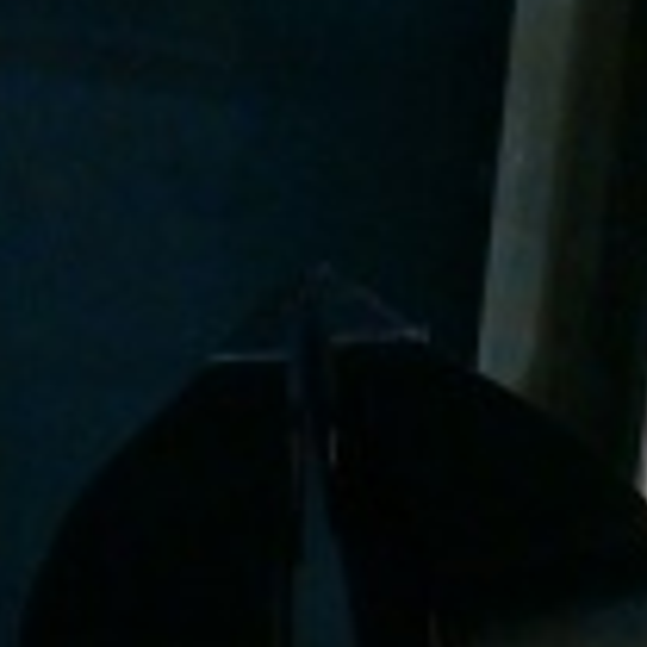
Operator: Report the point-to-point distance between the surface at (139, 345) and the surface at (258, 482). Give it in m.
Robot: 0.190
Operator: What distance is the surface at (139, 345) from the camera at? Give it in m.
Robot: 0.274
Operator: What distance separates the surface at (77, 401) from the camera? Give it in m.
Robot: 0.277
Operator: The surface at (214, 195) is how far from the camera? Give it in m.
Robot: 0.265
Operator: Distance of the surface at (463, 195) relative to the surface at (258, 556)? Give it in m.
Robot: 0.199
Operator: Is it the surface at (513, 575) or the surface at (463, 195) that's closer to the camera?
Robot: surface at (513, 575)
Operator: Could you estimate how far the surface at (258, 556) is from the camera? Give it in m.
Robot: 0.079
